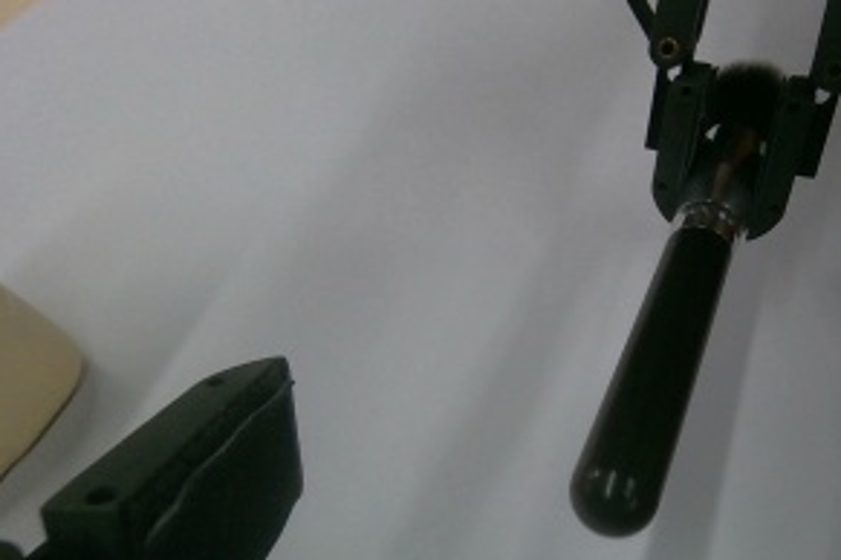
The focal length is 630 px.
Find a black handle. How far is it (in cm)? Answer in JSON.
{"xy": [634, 434], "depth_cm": 11.7}
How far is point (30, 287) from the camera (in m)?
0.25
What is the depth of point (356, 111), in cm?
29.5
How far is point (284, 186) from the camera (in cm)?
27.4
